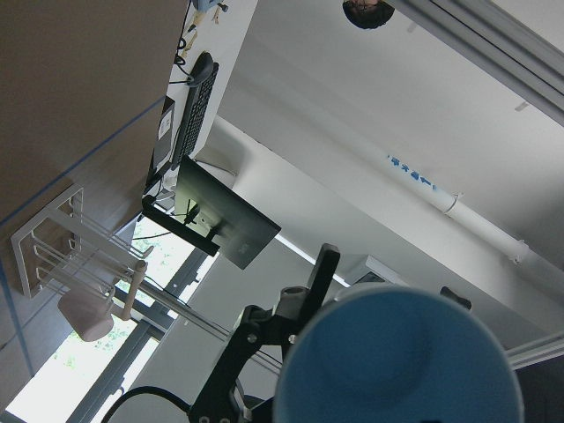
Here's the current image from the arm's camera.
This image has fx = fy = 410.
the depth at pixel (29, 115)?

Close to 46.1 cm.

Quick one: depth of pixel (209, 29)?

Roughly 107.6 cm from the viewpoint.

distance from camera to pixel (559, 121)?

Maybe 51.8 cm.

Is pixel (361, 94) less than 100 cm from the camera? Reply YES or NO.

NO

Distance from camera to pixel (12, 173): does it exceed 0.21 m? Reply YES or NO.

YES

